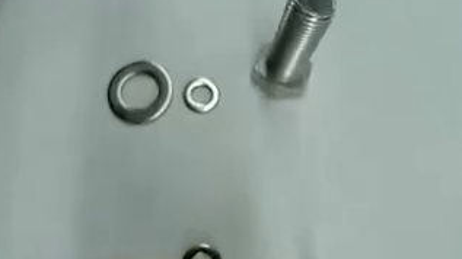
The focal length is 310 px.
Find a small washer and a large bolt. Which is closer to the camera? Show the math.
Small washer: at (203, 82), depth ≈ 16.6 cm
Large bolt: at (282, 73), depth ≈ 14.5 cm
Compare the depths: 14.5 < 16.6
Answer: large bolt
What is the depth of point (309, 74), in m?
0.152
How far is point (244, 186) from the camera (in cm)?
15.0
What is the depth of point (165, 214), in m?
0.148
